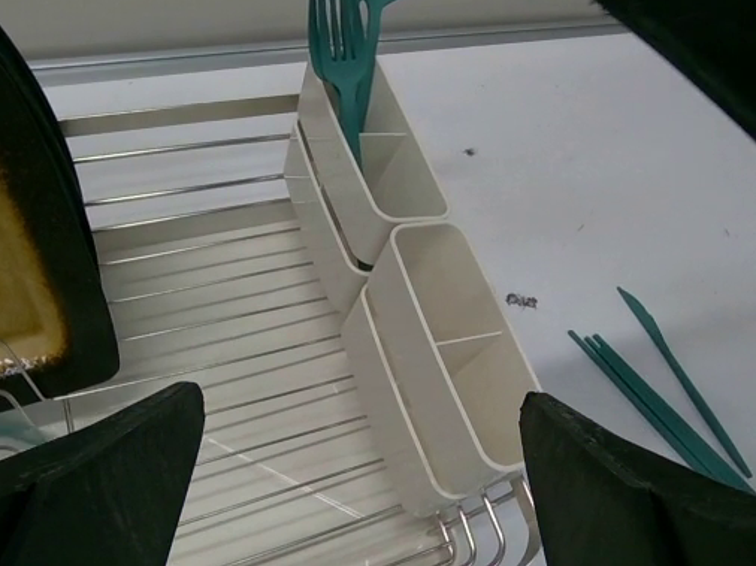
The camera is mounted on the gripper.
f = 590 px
Measured against the containers located at (395, 408), the dish rack located at (248, 345) falls to the left in the image.
Along the image's vertical axis, the fork located at (338, 39) is displaced from the containers located at (395, 408) in this direction: up.
the fork located at (338, 39) is the destination; in depth from the camera, the dish rack located at (248, 345) goes closer
